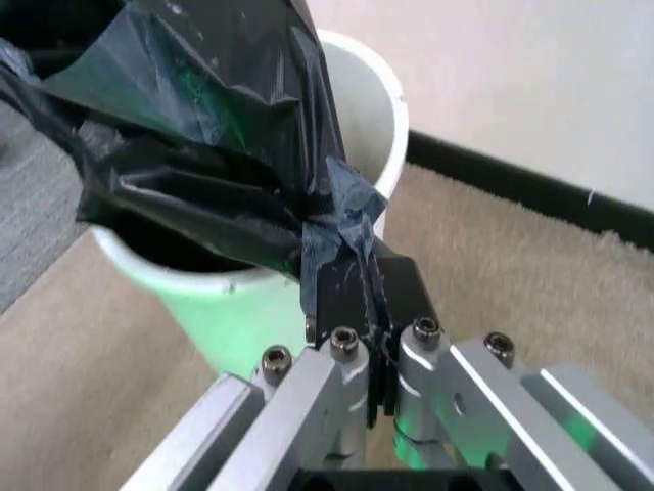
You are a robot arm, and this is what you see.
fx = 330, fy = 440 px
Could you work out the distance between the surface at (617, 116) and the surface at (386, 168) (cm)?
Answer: about 39.9 cm
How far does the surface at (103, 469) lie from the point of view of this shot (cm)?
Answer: about 41.1 cm
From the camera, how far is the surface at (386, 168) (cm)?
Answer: about 22.4 cm
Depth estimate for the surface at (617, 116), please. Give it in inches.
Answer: about 16.7 in
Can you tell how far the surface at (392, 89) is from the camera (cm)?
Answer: about 27.4 cm
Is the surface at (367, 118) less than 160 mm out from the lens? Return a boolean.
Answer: false
